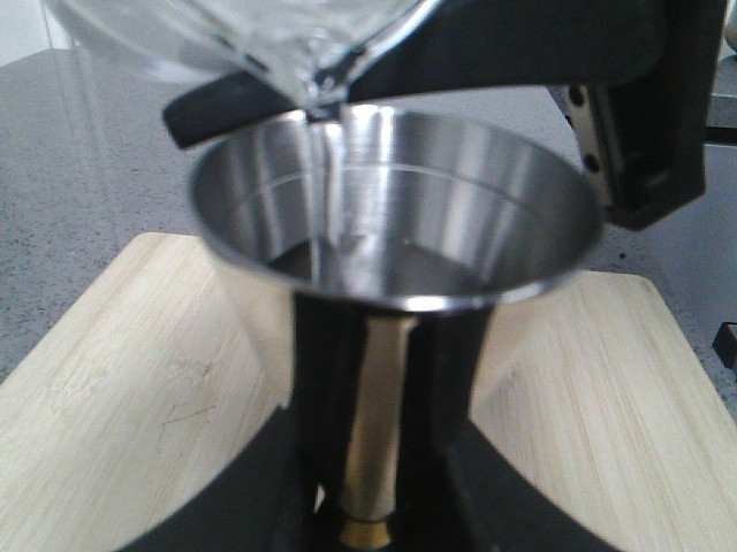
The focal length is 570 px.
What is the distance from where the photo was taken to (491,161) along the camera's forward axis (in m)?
0.08

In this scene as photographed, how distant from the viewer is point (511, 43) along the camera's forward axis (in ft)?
0.27

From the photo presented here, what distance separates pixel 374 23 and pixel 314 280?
3.7 cm

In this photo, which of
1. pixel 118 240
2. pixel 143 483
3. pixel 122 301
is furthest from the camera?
pixel 118 240

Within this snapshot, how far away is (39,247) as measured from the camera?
0.33 meters

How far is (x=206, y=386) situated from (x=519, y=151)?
180 millimetres

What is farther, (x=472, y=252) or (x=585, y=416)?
(x=585, y=416)

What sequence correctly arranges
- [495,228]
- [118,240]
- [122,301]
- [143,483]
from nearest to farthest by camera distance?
1. [495,228]
2. [143,483]
3. [122,301]
4. [118,240]

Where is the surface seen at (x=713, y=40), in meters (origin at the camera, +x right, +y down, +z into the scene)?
(0.057, -0.035, 0.096)

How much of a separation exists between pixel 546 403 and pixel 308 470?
0.554ft

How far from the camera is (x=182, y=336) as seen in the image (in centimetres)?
24.6

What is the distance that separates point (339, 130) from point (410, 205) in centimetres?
1.6

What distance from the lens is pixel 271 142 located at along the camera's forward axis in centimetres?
7.7

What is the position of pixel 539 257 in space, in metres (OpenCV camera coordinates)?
(0.022, 0.001, 0.073)

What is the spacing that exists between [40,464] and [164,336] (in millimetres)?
69

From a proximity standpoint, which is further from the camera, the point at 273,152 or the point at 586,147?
the point at 586,147

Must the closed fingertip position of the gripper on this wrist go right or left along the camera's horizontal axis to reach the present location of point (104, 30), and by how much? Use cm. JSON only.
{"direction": "left", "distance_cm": 3.8}

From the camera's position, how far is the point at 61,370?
22.5 centimetres

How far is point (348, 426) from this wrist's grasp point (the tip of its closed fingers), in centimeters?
5.7

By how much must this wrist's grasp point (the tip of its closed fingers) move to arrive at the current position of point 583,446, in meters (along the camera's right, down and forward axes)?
(0.078, 0.037, 0.091)

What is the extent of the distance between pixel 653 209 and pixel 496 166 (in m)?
0.05

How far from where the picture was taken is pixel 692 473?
19.9cm

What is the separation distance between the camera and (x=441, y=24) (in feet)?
0.26

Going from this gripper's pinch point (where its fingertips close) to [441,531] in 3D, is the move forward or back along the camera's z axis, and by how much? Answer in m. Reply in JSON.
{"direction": "back", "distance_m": 0.044}

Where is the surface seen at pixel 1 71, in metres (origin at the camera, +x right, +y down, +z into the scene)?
(-0.406, -0.200, 0.633)

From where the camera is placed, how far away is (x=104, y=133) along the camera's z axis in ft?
1.62
